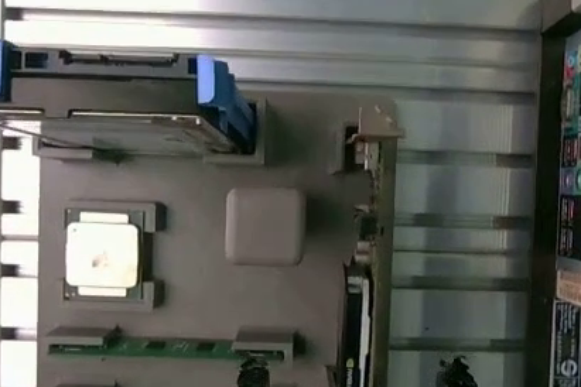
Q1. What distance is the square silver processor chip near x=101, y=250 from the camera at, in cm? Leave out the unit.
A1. 32.7

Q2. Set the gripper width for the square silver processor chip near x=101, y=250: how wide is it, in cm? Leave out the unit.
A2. 4.3

